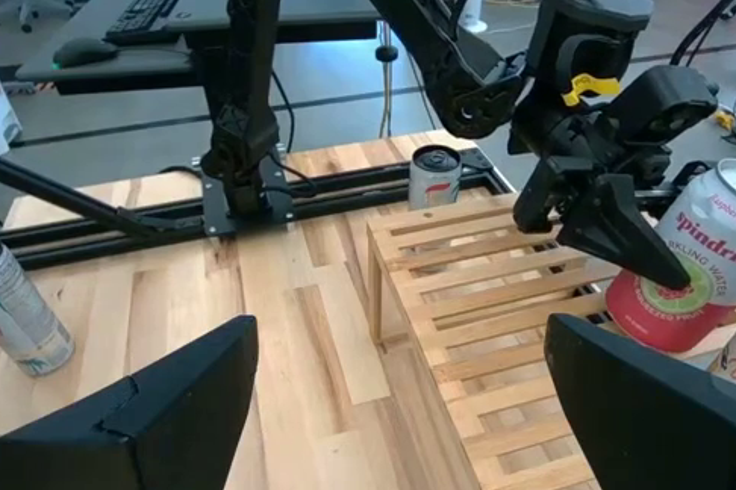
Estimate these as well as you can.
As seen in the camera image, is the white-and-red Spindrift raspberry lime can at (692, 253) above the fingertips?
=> yes
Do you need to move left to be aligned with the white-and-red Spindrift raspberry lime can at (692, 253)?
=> no
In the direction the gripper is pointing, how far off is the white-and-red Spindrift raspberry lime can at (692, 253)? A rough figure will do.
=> 17cm
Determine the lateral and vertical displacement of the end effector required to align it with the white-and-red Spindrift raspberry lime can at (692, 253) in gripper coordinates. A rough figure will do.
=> right: 18cm; down: 4cm
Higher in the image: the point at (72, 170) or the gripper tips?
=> the point at (72, 170)
